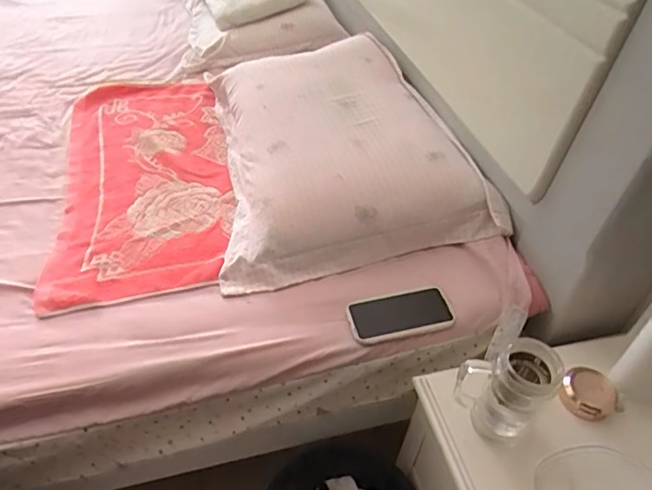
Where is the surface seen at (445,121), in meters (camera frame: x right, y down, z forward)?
(0.237, -0.244, 1.041)

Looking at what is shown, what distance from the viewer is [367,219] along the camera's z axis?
0.873m

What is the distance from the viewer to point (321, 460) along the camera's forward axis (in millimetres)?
942

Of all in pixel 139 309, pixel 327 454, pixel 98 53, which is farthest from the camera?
pixel 98 53

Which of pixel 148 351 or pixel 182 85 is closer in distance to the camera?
pixel 148 351

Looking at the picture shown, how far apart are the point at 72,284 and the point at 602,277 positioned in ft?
2.799

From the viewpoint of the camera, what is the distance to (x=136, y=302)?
2.709 feet

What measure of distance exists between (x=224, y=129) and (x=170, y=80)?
12.29 inches

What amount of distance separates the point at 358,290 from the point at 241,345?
204 millimetres

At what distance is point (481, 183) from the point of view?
903mm

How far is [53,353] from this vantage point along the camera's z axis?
760mm

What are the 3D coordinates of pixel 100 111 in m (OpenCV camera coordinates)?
(-0.537, -0.317, 1.250)

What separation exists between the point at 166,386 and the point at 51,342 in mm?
194

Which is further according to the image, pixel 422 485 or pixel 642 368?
pixel 422 485

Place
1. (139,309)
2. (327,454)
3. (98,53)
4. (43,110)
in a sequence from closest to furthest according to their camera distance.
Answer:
(139,309) < (327,454) < (43,110) < (98,53)

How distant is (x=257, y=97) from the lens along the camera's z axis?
1100 mm

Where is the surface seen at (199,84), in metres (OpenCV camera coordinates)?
(-0.320, -0.407, 1.332)

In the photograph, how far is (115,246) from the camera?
3.046 ft

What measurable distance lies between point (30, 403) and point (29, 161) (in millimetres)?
597

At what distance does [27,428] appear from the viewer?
27.83 inches

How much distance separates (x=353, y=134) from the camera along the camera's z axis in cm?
98.8

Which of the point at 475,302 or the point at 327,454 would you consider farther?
the point at 327,454

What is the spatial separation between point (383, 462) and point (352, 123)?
0.617m
